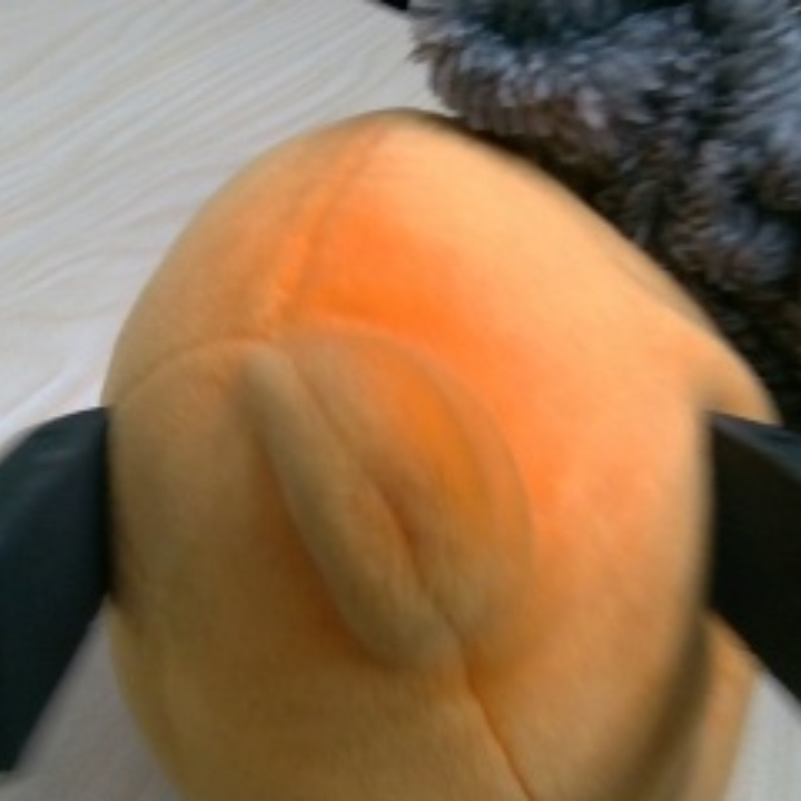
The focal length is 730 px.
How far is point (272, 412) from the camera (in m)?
0.072
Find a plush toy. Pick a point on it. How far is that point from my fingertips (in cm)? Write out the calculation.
Where the fingertips would meet: pixel (402, 442), depth ≈ 11.2 cm
Plush toy: pixel (415, 502), depth ≈ 6.8 cm
Ahead = object depth - fingertip depth = 6.8 - 11.2 = -4.4 cm
Right of the fingertips ≈ -0.3 cm
Down from the fingertips ≈ 0.3 cm
Distance = √(ahead² + right² + down²) = √((-4.4)² + (-0.3)² + 0.3²) = 4.4 cm
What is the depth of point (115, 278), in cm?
22.2
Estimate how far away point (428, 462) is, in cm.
6.9
